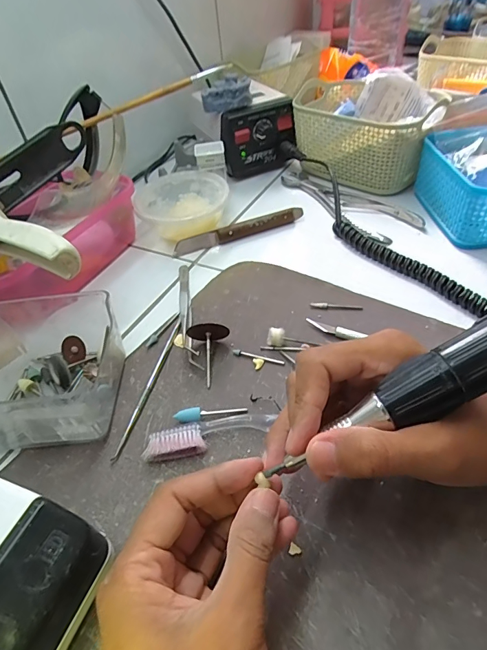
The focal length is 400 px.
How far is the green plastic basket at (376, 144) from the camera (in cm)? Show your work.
Edge pixels: (292, 104), (448, 104)
Real size ≈ 19.4 cm
Apparent size = 448 - 292 = 156 px
Depth = focal length × real size / apparent size = 400 × 19.4 / 156 = 49.7 cm
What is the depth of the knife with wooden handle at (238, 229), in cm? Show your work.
Edge pixels: (174, 251), (302, 212)
Real size ≈ 14.7 cm
Apparent size = √((302 - 174)² + (251 - 212)²) = 134 px
Depth = focal length × real size / apparent size = 400 × 14.7 / 134 = 43.9 cm
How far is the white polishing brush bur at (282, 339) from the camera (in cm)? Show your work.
Edge pixels: (267, 344), (320, 344)
Real size ≈ 4.2 cm
Apparent size = 320 - 267 = 53 px
Depth = focal length × real size / apparent size = 400 × 4.2 / 53 = 31.7 cm
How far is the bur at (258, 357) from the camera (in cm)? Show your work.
Edge pixels: (232, 351), (284, 365)
Real size ≈ 4.3 cm
Apparent size = √((284 - 232)² + (365 - 351)²) = 54 px
Depth = focal length × real size / apparent size = 400 × 4.3 / 54 = 31.9 cm
